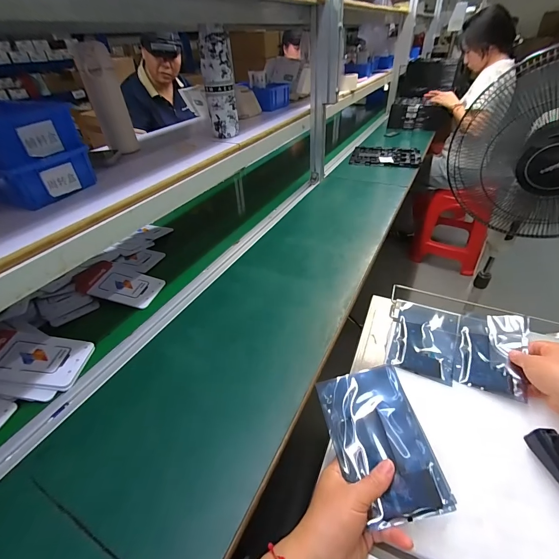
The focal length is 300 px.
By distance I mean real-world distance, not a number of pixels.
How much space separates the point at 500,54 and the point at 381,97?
3.173 ft

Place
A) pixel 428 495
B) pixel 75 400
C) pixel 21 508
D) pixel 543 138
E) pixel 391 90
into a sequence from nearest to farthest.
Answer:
pixel 428 495
pixel 21 508
pixel 75 400
pixel 543 138
pixel 391 90

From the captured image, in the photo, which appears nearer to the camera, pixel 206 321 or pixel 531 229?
pixel 206 321

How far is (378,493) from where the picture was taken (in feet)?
0.958

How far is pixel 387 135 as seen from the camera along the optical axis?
1.472m

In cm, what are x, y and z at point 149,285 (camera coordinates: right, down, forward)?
(-27.7, 1.3, 63.9)

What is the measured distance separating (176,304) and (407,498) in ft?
1.584

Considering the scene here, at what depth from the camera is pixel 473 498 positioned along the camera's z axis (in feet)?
1.094

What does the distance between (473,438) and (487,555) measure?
0.119 m

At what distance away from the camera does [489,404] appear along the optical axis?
0.417m

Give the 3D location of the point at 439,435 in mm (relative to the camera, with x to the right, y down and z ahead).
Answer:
(207, 202, 387)

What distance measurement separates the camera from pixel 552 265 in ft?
5.684

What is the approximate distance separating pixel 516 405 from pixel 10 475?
2.189 ft

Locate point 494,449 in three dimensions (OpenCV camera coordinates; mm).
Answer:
(269, 212, 374)

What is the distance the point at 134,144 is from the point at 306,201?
0.526 meters

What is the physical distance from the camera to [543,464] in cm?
35.1

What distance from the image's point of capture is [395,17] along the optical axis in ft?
5.148

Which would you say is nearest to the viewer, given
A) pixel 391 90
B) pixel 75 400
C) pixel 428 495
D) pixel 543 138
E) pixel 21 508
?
pixel 428 495

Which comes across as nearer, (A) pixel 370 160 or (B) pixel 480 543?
(B) pixel 480 543

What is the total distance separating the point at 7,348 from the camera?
18.73 inches

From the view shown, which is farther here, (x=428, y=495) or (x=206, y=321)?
(x=206, y=321)

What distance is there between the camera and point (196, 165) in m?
0.591

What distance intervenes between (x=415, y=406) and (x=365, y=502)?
17.3cm
